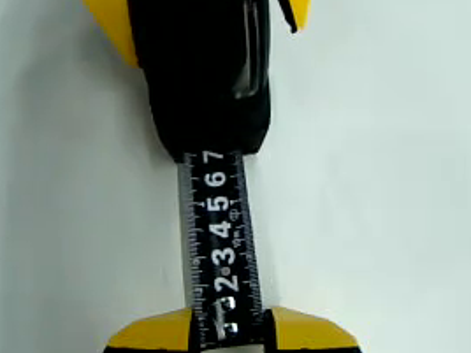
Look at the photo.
Can you estimate how wide the tape measure @ (x=227, y=309) actually is? Answer: 0.023 meters
